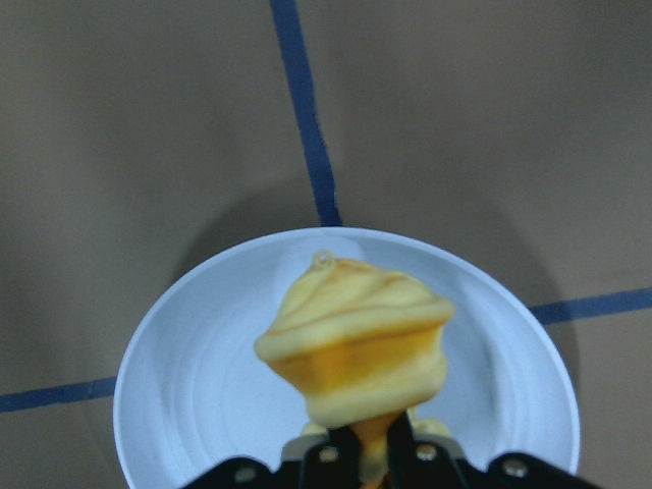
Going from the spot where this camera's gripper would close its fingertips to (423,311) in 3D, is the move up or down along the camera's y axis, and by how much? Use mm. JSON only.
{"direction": "up", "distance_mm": 41}

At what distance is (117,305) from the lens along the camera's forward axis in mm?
226

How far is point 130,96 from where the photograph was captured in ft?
0.65

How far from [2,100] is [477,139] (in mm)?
202

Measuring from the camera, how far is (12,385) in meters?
0.24

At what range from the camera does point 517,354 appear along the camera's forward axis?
20.1cm

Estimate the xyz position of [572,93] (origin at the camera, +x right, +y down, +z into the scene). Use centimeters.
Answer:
(9.5, -5.9, 18.4)

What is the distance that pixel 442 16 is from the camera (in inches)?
7.12

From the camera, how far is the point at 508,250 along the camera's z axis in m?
0.20

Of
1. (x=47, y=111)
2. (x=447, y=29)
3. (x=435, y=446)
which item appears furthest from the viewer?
(x=47, y=111)

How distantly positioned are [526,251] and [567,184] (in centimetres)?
3.2

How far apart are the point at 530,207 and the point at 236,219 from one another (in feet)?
0.41

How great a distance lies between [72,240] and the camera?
0.22 metres

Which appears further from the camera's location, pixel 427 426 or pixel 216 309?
pixel 216 309

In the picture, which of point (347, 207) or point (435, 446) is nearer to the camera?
point (435, 446)

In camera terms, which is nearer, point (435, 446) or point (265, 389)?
point (435, 446)

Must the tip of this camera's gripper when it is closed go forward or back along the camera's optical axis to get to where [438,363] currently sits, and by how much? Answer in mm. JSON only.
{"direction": "back", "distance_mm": 43}

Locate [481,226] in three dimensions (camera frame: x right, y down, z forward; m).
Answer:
(0.065, -0.008, 0.201)

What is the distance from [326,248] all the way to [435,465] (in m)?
0.10

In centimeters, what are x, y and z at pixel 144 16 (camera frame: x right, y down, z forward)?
(-7.4, -9.1, 19.0)

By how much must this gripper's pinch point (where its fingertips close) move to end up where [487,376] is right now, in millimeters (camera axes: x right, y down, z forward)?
(60, 2, 54)

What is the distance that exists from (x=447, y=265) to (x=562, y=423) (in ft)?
0.29

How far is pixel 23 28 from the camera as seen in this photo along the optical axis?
0.20m

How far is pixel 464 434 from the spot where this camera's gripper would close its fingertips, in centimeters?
9.0

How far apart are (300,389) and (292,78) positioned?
0.411ft

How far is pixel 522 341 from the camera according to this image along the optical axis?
0.20 meters

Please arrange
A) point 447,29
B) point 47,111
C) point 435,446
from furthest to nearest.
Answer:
point 47,111 > point 447,29 > point 435,446
